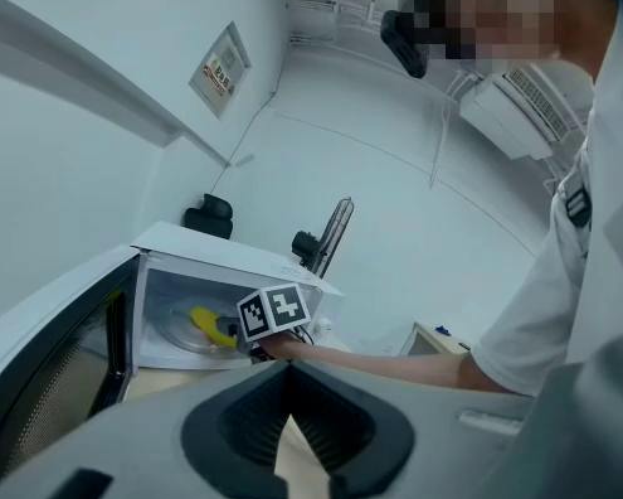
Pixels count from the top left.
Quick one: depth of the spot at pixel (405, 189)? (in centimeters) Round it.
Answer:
about 169 centimeters
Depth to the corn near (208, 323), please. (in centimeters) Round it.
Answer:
about 37 centimeters
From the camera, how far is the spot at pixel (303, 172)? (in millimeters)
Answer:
about 1649 millimeters
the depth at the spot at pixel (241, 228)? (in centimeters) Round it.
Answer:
about 166 centimeters
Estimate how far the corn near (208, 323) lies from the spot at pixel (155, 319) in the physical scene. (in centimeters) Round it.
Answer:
about 13 centimeters
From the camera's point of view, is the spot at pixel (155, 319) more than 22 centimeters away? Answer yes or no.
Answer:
yes
